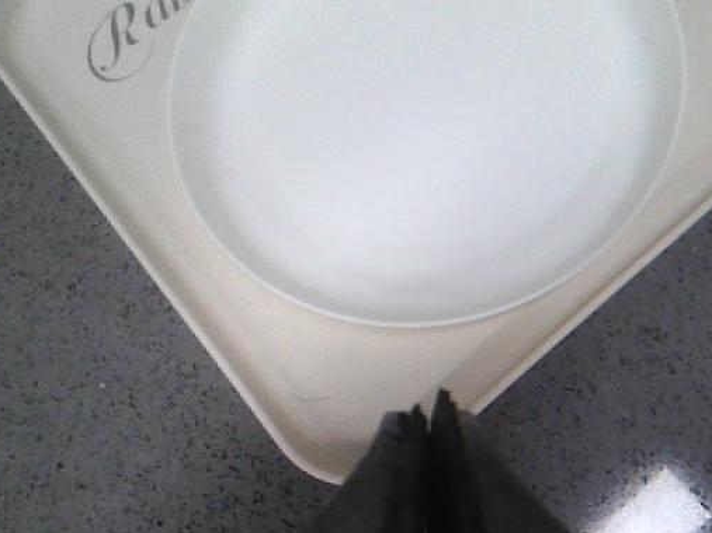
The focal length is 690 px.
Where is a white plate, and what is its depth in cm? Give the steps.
Pixel: (405, 162)
Edges: (176, 162), (662, 162)
Size in the image = 662 - 176 = 486 px
Actual size ≈ 17.6 cm
Depth = focal length · actual size / size in the image = 690 · 17.6 / 486 = 25.0 cm
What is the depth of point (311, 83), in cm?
27.6
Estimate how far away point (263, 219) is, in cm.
26.1
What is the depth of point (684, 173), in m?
0.246
